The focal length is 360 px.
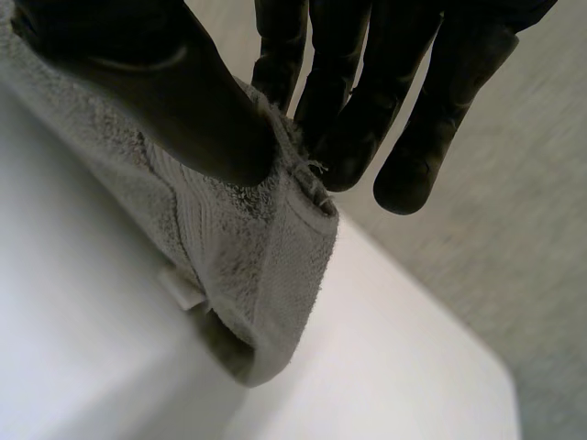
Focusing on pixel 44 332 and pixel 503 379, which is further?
pixel 503 379

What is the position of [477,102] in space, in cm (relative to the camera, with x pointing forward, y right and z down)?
(58.5, 30.5, -18.7)

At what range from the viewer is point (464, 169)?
615 mm

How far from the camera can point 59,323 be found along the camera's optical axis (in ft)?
1.076

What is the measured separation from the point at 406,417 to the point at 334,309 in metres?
0.166

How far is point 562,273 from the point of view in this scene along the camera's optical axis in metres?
0.579

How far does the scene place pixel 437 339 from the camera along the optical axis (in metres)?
0.603

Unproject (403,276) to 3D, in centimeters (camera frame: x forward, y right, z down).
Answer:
(68.4, 21.4, 11.3)

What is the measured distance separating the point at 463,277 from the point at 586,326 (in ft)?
0.632

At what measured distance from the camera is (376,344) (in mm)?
526

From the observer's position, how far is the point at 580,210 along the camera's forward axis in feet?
1.811

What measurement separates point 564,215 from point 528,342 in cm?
22.9

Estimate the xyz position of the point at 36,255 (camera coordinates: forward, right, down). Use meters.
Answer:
(0.352, -0.250, 0.038)

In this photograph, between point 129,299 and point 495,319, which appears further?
point 495,319

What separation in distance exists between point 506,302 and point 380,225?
0.254m

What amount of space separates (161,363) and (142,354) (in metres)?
0.021

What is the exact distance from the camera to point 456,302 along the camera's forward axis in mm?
666

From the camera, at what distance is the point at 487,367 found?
62.5 centimetres

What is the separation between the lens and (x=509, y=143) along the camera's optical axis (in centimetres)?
57.7

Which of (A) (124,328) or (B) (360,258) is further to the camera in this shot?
(B) (360,258)
